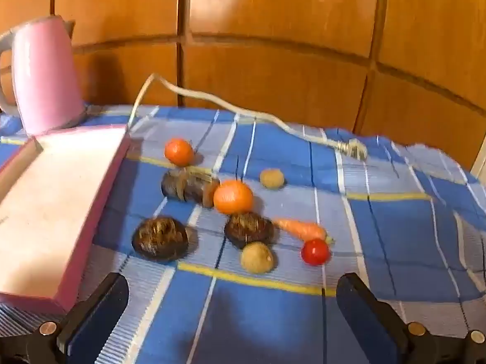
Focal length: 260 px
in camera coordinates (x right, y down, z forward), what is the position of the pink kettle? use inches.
(-13.5, -7.5, 13.9)
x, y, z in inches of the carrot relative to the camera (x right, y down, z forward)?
(2.7, 1.2, 9.4)
